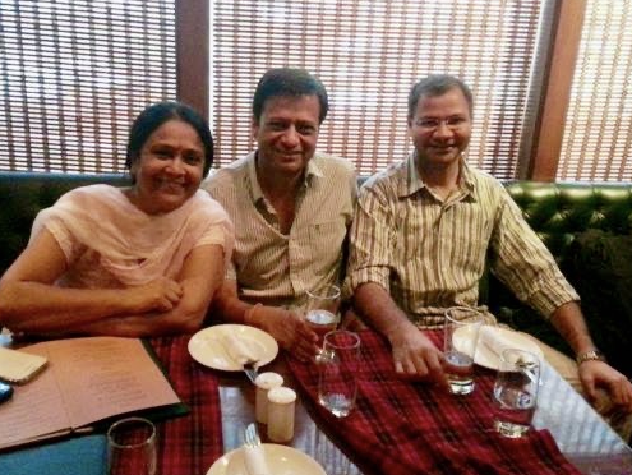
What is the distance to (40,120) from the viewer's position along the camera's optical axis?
2417mm

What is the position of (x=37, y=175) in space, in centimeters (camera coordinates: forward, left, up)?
(217, 105, 23)

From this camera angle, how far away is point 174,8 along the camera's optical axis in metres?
2.34

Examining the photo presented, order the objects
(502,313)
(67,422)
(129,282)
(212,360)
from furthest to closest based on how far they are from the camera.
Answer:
(502,313)
(129,282)
(212,360)
(67,422)

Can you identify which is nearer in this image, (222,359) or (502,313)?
(222,359)

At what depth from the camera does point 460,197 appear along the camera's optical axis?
2.07 meters

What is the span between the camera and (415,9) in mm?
2471

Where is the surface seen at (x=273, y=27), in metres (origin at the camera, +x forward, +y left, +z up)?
(2.43, 0.18, 0.88)

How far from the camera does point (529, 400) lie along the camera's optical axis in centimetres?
119

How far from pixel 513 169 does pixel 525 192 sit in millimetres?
369

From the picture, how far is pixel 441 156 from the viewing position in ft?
6.58

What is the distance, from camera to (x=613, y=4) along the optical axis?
256 cm

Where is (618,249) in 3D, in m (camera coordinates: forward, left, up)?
(2.36, -1.20, -0.05)

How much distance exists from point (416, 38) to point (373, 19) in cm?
21

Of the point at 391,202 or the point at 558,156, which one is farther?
the point at 558,156

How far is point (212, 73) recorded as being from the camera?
2.46m

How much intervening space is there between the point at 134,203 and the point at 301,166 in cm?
58

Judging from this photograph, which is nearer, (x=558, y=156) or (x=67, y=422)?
(x=67, y=422)

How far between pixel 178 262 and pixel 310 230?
1.70ft

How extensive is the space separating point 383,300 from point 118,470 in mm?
1092

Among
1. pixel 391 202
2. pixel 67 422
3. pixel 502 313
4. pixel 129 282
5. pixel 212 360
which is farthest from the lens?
pixel 502 313

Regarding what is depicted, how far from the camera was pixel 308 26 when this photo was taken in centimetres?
244

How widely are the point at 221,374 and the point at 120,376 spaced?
211 mm
